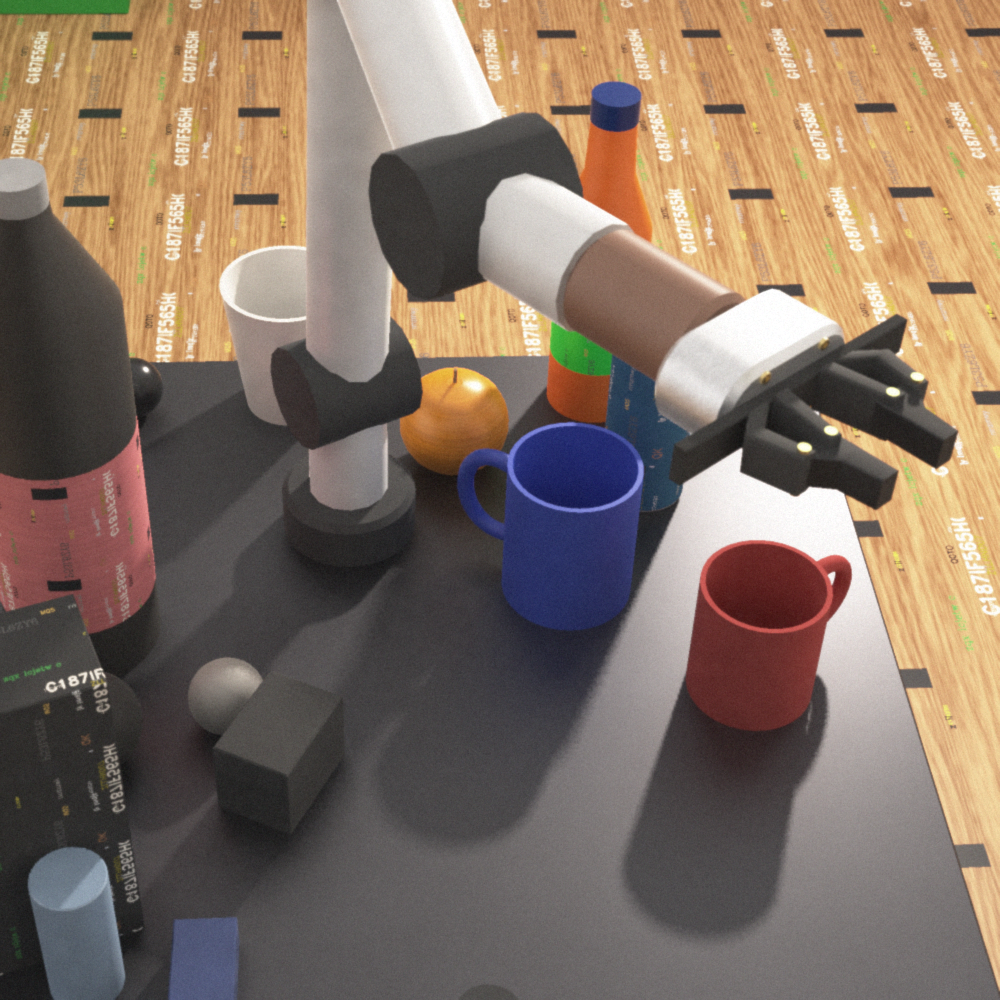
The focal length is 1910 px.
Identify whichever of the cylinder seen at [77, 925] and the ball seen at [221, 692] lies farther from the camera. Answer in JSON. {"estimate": "ball"}
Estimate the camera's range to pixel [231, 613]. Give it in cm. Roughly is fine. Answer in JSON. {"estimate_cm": 113}
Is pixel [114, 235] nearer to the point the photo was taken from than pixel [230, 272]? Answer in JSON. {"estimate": false}
